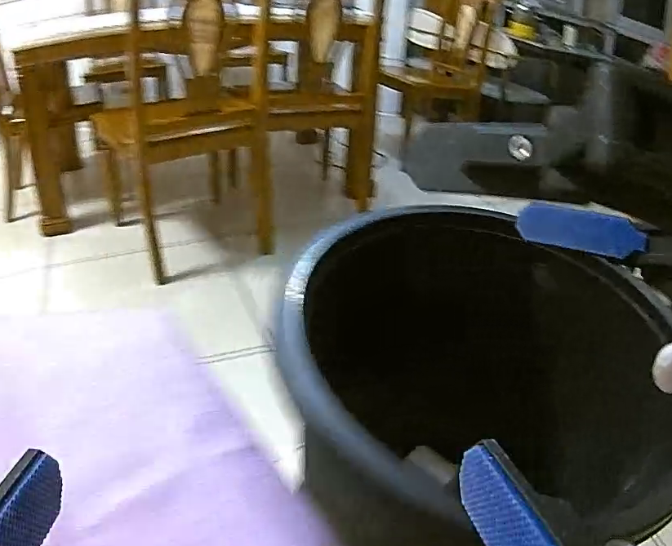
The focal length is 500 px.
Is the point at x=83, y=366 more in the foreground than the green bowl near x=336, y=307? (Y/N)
I don't see the green bowl anywhere in the frame.
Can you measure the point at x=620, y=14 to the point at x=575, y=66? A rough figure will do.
~219 centimetres
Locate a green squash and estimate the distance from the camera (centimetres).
I don't see a green squash.
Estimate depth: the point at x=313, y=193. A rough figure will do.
I'd say 218 centimetres.
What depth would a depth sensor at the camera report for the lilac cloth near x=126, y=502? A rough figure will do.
I'd estimate 16 centimetres.
